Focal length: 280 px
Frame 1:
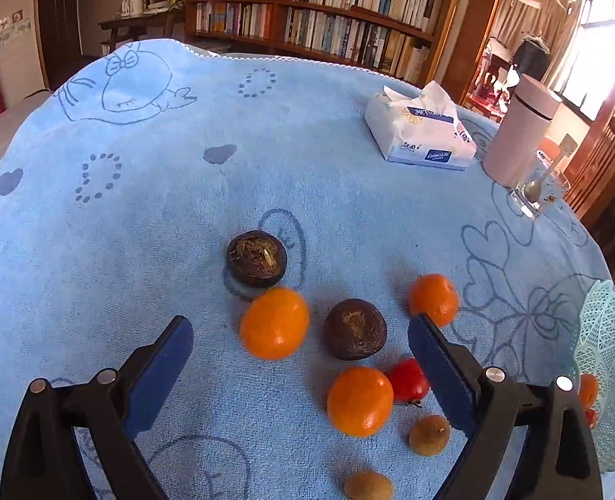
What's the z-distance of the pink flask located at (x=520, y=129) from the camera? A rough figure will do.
In camera coordinates, the pink flask located at (x=520, y=129) has a depth of 258mm.
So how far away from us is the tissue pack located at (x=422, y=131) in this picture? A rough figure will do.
The estimated depth of the tissue pack located at (x=422, y=131) from the camera is 273mm.
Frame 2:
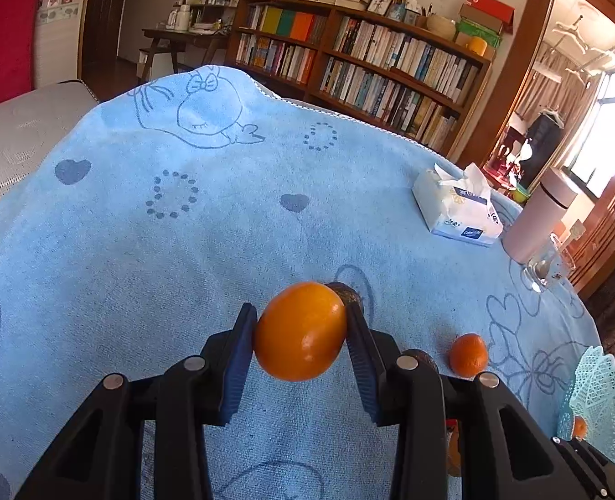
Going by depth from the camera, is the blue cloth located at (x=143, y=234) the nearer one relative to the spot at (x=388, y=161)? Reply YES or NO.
YES
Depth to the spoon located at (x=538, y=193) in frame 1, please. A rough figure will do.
Relative to the camera, the spoon located at (x=538, y=193) in frame 1 sits at a depth of 284mm.
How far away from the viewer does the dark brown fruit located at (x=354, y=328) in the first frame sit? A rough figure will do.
The range from the camera to the dark brown fruit located at (x=354, y=328) in the first frame is 162mm.
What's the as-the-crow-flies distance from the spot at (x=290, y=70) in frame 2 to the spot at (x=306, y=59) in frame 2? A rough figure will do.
The distance of the spot at (x=290, y=70) in frame 2 from the spot at (x=306, y=59) in frame 2 is about 137mm.
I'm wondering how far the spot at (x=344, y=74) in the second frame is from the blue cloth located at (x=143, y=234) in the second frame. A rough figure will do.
The spot at (x=344, y=74) in the second frame lies at a distance from the blue cloth located at (x=143, y=234) in the second frame of about 1444mm.
